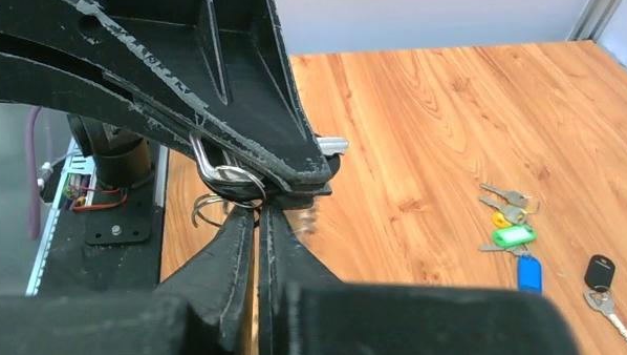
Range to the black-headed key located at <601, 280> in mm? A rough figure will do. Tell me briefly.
It's 488 mm away.
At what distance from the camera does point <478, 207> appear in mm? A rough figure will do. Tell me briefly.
The depth is 547 mm.
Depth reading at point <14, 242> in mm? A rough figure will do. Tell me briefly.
I'd say 450 mm.
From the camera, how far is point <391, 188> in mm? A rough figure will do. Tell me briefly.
553 mm from the camera.
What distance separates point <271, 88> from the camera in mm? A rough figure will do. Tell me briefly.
149 mm, roughly.
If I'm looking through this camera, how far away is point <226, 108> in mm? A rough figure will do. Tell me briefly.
About 132 mm from the camera.
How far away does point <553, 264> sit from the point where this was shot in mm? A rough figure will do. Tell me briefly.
About 503 mm.
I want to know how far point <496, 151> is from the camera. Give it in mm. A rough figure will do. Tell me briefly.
612 mm, roughly.
